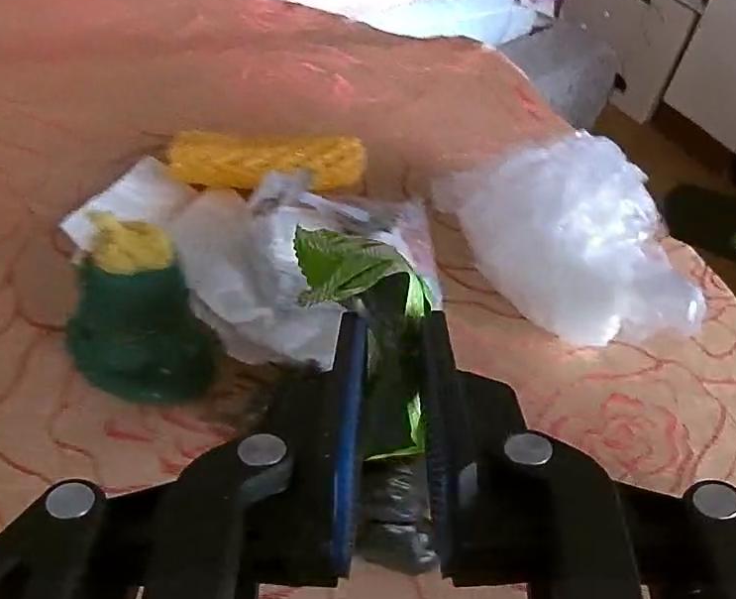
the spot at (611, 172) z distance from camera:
22.5 cm.
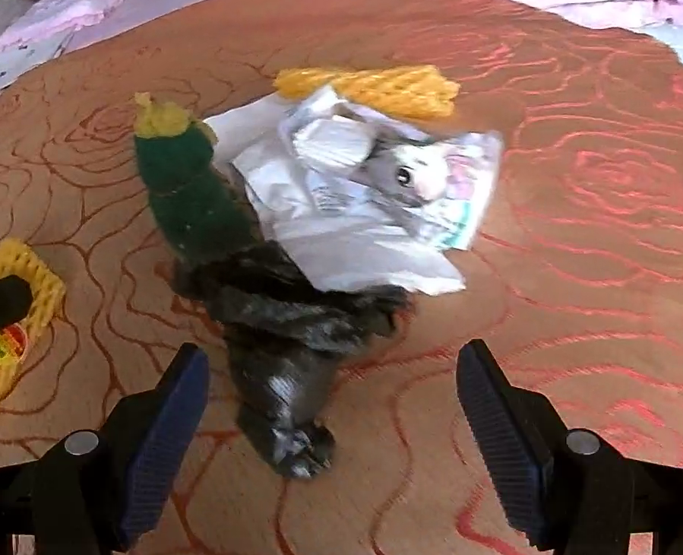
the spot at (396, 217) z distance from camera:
16.1 cm.
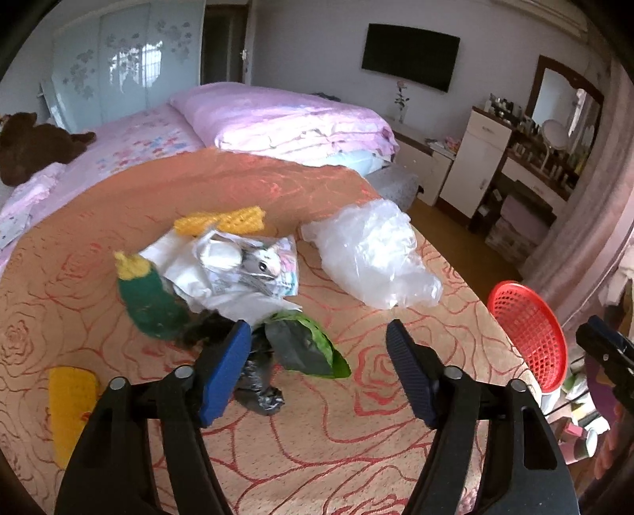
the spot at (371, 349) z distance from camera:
17.2 cm.
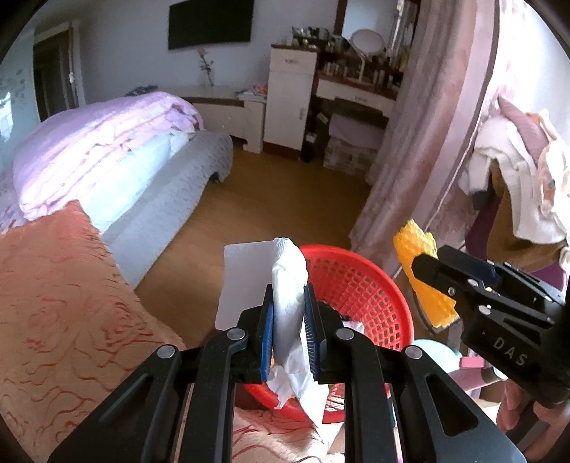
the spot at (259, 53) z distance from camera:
134.4 cm.
